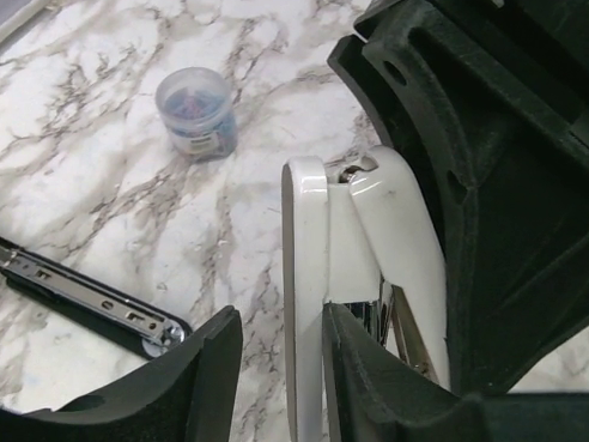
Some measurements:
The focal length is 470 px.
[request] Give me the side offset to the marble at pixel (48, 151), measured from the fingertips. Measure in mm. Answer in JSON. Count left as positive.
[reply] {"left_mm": 215}
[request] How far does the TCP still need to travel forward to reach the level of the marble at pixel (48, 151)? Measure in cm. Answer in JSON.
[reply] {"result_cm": 25.5}
